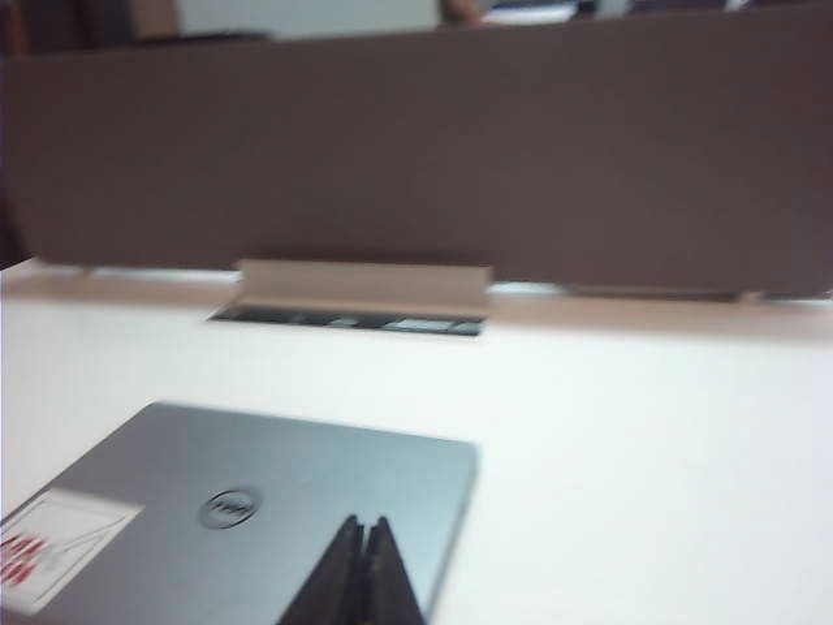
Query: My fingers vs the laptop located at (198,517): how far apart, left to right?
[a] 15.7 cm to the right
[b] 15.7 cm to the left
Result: b
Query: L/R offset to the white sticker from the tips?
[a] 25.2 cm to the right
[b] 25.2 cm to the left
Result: b
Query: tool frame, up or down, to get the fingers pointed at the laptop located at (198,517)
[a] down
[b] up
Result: a
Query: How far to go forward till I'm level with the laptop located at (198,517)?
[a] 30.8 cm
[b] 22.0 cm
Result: b
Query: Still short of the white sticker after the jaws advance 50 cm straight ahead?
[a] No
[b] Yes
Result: a
